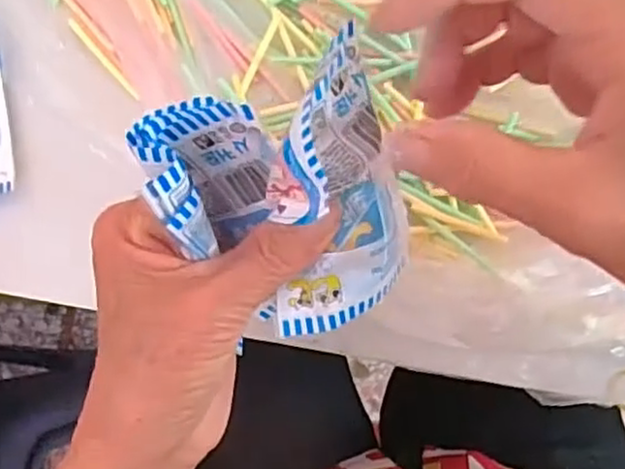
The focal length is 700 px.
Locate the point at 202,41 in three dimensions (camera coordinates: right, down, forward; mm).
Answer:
(-60, -105, 385)

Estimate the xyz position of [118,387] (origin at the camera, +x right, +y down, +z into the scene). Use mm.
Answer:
(-65, 51, 230)

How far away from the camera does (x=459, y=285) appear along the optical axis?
323mm

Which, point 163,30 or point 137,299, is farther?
point 163,30

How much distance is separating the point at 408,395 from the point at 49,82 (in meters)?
0.357

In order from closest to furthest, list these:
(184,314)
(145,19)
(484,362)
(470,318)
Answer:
(184,314)
(470,318)
(484,362)
(145,19)

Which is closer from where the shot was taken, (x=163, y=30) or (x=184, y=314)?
(x=184, y=314)

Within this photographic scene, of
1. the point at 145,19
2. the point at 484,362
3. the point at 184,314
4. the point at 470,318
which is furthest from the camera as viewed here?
the point at 145,19

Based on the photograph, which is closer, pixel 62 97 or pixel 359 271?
pixel 359 271

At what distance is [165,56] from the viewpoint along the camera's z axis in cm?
38.3

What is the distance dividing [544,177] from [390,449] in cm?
41.1

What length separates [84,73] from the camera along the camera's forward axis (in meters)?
0.377

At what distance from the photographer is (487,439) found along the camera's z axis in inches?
20.69

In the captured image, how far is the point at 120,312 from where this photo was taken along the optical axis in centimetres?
23.9

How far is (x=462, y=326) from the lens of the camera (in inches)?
12.64

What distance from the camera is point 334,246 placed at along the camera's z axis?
0.805ft

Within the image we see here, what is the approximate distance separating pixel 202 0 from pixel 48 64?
0.090 meters

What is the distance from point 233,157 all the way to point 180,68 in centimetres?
17.0

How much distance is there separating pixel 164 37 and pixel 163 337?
213 millimetres

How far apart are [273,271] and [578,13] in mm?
116

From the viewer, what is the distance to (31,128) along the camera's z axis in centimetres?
37.2

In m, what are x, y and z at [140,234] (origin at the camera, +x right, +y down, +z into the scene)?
(-0.059, 0.000, 0.241)

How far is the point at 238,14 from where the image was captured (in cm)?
38.5
